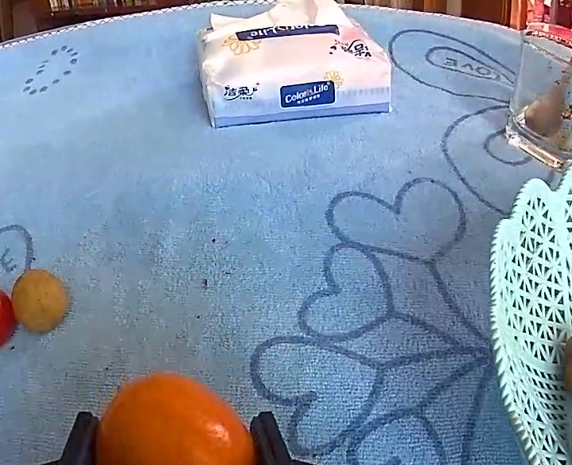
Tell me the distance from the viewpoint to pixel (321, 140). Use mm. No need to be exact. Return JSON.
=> {"estimate_mm": 305}
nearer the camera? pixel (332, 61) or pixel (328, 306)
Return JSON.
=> {"estimate": "pixel (328, 306)"}
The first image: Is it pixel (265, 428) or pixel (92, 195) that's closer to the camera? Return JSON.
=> {"estimate": "pixel (265, 428)"}
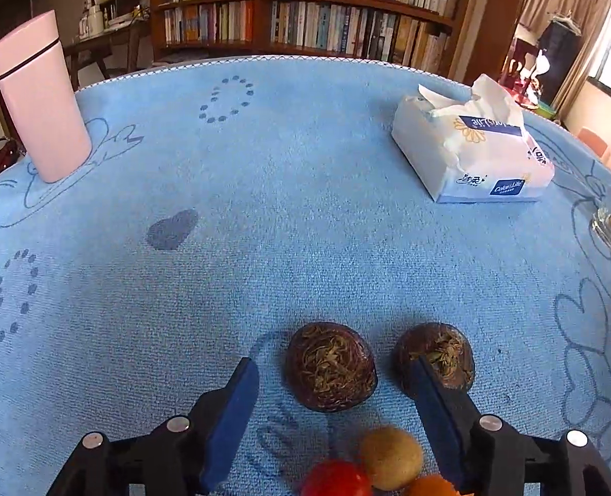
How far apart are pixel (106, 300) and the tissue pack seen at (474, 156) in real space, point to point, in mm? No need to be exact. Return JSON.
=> {"estimate_mm": 248}
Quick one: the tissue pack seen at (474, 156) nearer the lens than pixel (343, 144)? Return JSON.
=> {"estimate": true}
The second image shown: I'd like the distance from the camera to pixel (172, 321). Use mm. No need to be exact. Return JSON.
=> {"estimate_mm": 143}
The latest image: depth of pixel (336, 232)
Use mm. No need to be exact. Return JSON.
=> {"estimate_mm": 185}
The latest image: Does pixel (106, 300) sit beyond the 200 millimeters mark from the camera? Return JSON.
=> {"estimate": false}
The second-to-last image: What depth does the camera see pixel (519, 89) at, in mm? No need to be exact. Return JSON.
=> {"estimate_mm": 298}
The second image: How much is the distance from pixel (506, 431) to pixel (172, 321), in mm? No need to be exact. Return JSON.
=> {"estimate_mm": 147}
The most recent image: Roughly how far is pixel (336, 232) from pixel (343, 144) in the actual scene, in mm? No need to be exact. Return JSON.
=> {"estimate_mm": 96}
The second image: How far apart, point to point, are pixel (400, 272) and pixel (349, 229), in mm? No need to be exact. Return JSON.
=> {"estimate_mm": 41}
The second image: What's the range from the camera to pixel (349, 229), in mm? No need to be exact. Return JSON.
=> {"estimate_mm": 187}
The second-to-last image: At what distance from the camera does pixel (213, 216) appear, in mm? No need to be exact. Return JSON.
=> {"estimate_mm": 250}
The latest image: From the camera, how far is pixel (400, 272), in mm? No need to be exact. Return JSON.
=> {"estimate_mm": 169}
